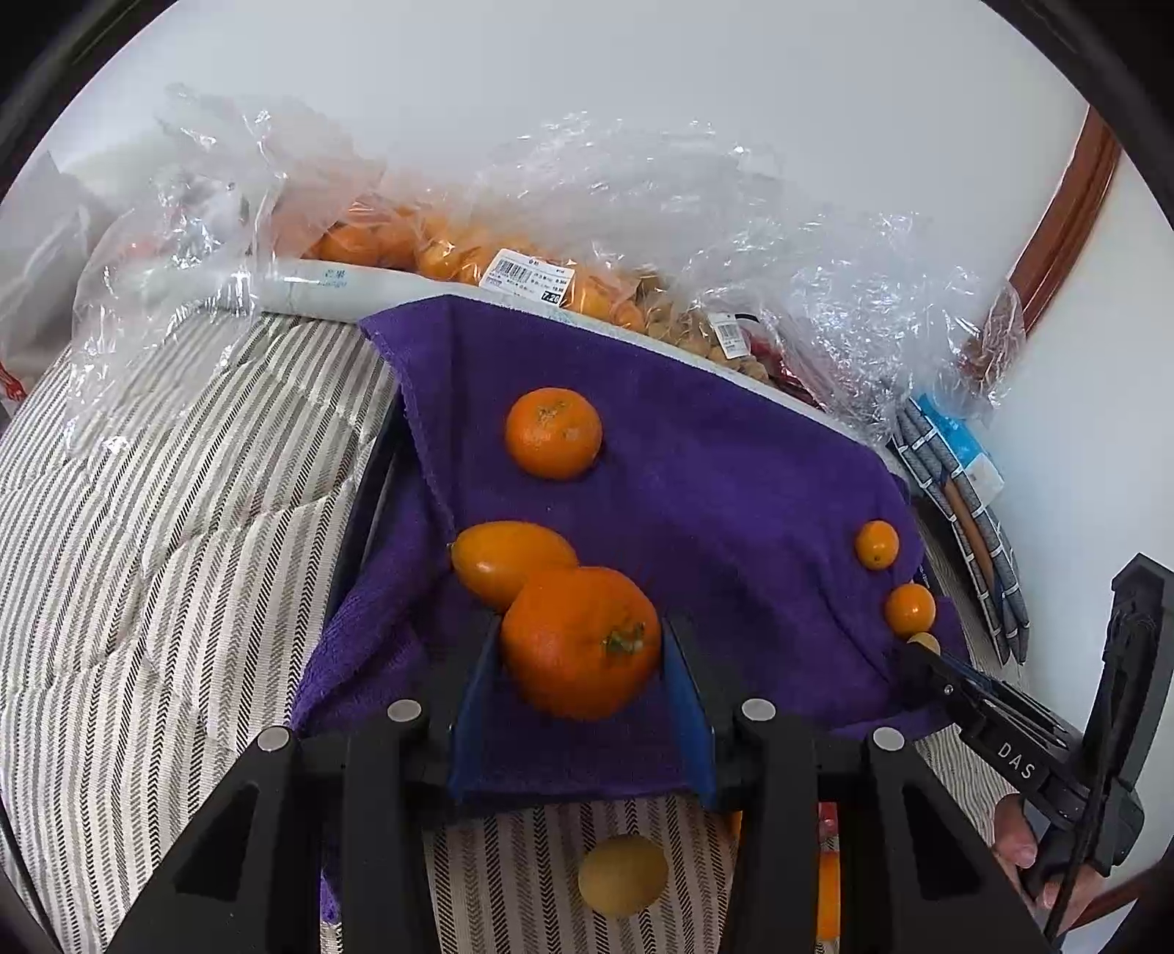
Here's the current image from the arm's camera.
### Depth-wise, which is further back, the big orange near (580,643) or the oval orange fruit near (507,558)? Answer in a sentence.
Comparing the big orange near (580,643) with the oval orange fruit near (507,558), the object at greater depth is the oval orange fruit.

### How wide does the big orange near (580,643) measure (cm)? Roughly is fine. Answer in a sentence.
Measured across, the big orange near (580,643) comes to 4 centimeters.

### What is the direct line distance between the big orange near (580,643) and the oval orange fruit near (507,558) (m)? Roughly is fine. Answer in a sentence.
The segment joining the big orange near (580,643) and the oval orange fruit near (507,558) has a length of 0.04 meters.

